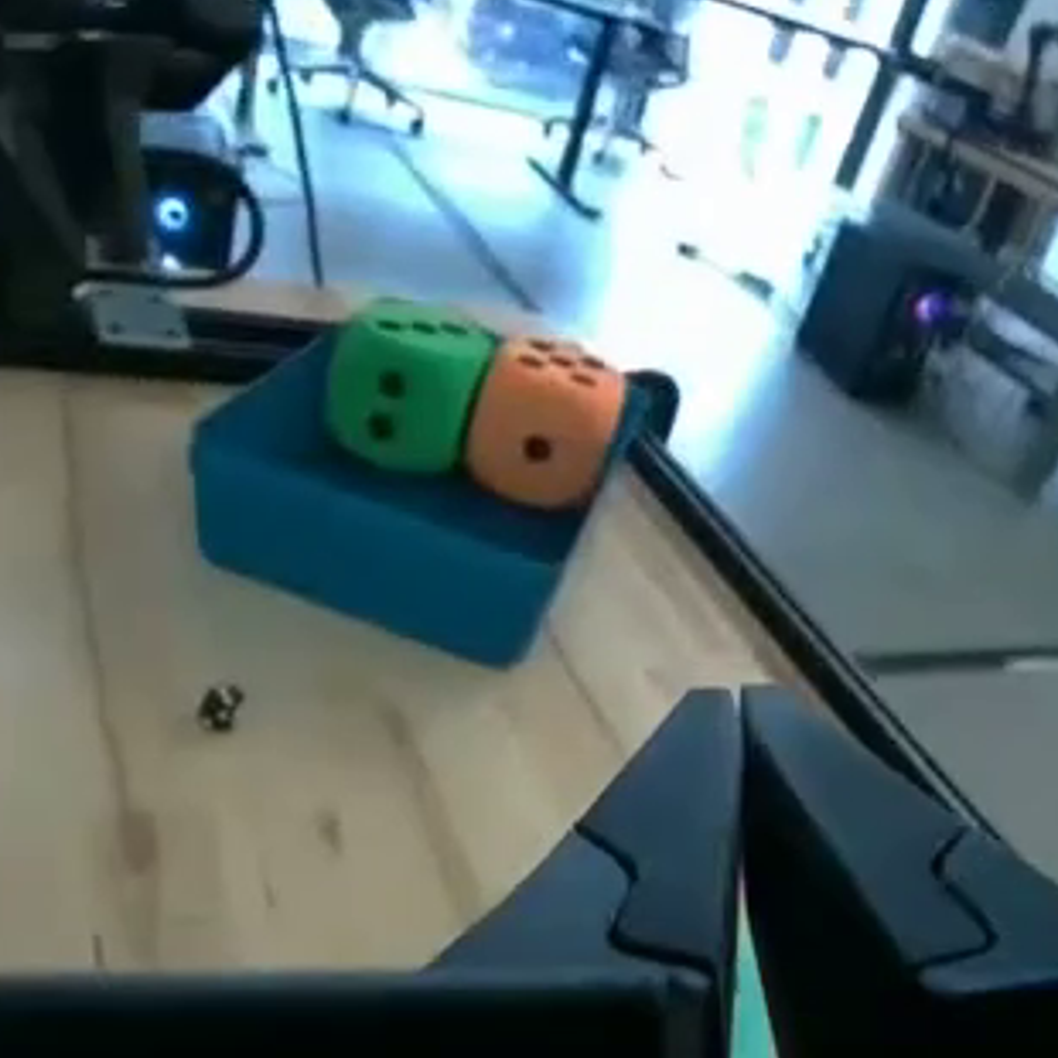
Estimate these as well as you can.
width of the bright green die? 8cm
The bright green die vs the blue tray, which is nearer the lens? The blue tray
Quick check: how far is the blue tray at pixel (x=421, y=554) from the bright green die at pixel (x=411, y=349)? 17cm
